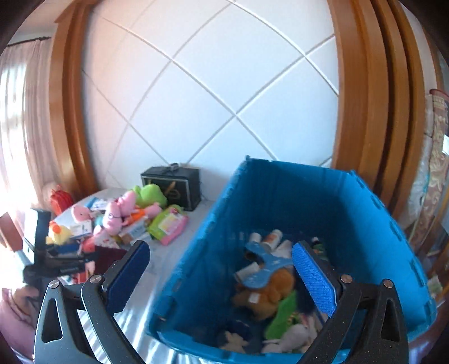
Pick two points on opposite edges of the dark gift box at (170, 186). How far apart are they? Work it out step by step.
Real span ≈ 17.9 cm
Endpoints: (167, 199), (176, 163)
Span in pixels = sqrt((176 - 167)^2 + (199 - 163)^2) = 37 px
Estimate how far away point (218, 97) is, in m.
0.65
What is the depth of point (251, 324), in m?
0.31
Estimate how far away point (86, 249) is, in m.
0.47
